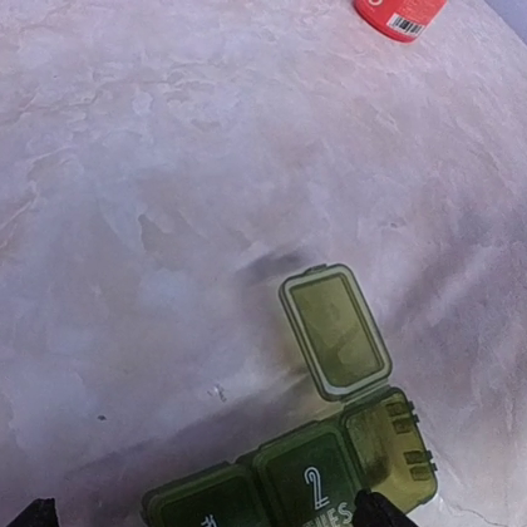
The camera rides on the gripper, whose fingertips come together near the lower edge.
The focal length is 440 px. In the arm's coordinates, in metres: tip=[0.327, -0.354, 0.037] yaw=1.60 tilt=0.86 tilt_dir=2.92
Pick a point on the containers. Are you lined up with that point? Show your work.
Containers: at (289, 508)
Spot straight below the gripper: (202, 519)
Error right in the image ≈ 0.023 m
Error up in the image ≈ 0.000 m
Image right, in the arm's axes = (cos(yaw), sin(yaw)) = (cos(1.60), sin(1.60)) = (-0.029, 1.000)
Image up, in the arm's axes = (-sin(yaw), cos(yaw)) = (-1.000, -0.029)
Move = error right * image right + error up * image up = 0.023 * (-0.029, 1.000) + 0.000 * (-1.000, -0.029) = (-0.001, 0.023) m
Target = tip + move = (0.327, -0.354) + (-0.001, 0.023) = (0.326, -0.331) m
Length of the move = sqrt((-0.001)^2 + 0.023^2) = 0.023 m
Lined up (within 0.02 m)? 0.023 >= 0.02, so no
